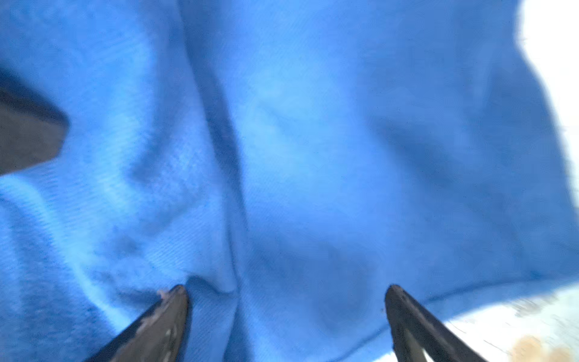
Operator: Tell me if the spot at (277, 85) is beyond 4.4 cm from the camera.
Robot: Yep
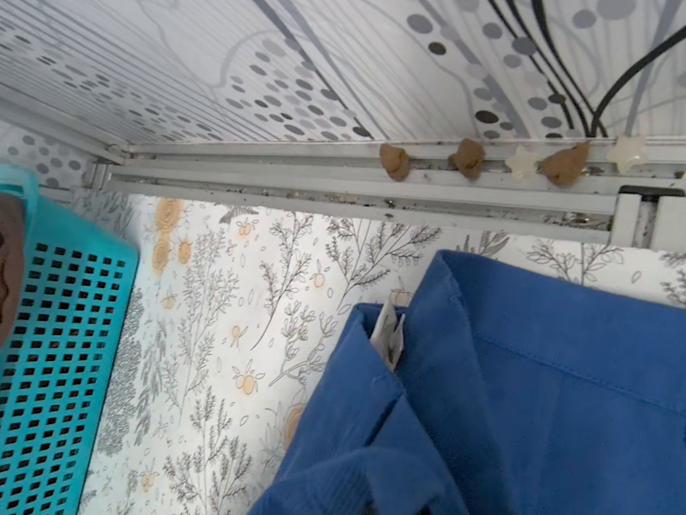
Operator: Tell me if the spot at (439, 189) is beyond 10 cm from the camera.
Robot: Yep
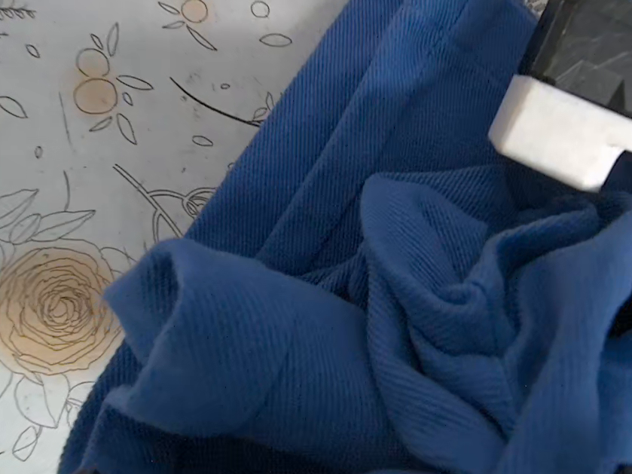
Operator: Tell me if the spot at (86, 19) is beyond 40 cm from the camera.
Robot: Nope
